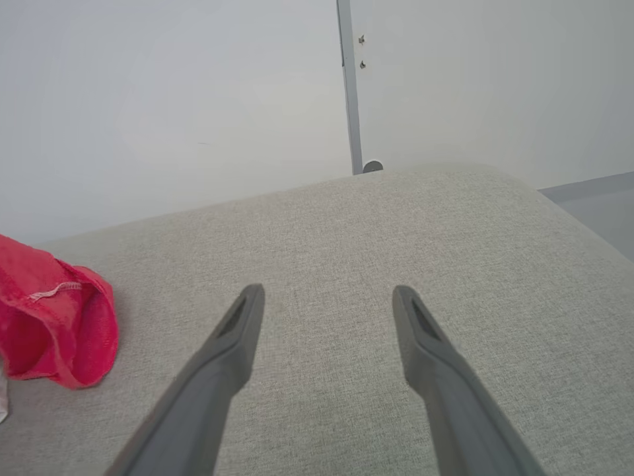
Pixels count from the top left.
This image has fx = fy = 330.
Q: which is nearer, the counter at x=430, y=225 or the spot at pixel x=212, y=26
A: That's the counter at x=430, y=225.
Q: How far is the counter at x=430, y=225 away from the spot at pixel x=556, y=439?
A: That's roughly 19.3 cm.
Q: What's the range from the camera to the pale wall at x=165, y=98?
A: About 50.4 cm.
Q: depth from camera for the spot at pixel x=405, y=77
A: I'd say 60.0 cm.
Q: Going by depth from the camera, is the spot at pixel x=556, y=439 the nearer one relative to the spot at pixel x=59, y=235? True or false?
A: True
